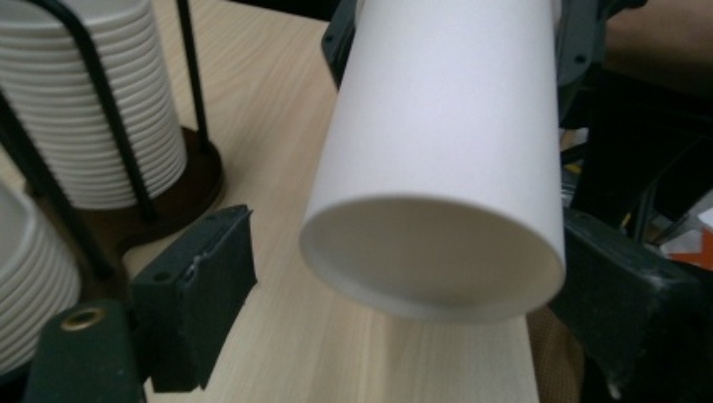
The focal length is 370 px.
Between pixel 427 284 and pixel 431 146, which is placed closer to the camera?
pixel 431 146

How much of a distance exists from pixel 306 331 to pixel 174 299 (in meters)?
0.129

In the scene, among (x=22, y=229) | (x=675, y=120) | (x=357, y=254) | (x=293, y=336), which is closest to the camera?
(x=357, y=254)

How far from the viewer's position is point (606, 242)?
0.241ft

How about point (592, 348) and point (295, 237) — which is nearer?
point (592, 348)

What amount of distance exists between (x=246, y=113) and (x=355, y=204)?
264 millimetres

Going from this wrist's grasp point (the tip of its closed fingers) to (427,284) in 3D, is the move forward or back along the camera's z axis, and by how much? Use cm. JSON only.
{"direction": "back", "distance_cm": 2.1}

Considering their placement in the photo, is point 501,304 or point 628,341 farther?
point 501,304

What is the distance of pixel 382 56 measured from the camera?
0.086m

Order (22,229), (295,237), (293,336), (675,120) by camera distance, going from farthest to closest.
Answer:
1. (675,120)
2. (295,237)
3. (293,336)
4. (22,229)

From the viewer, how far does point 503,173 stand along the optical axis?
6.9cm

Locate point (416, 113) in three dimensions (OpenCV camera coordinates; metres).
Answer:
(0.012, -0.018, 0.074)

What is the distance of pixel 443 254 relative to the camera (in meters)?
0.081

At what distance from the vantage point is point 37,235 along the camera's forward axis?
0.139 metres

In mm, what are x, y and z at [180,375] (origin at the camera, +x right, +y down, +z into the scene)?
(-33, 33, 69)

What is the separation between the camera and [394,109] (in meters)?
0.076

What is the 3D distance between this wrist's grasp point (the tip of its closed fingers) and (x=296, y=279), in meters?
0.105

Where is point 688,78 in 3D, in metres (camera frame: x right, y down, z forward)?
(0.248, -0.093, 0.271)

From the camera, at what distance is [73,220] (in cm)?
14.7

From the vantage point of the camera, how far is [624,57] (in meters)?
0.271

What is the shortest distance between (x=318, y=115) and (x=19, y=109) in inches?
8.00

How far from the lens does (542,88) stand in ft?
0.276

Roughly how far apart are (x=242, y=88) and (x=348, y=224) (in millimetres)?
297

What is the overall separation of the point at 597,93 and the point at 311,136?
0.280 m

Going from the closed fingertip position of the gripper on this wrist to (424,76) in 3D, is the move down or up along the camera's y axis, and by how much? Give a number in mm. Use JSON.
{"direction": "up", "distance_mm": 34}

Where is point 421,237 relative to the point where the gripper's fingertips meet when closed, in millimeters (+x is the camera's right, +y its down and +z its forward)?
(4, 0, -37)

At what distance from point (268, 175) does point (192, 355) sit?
19.8 centimetres
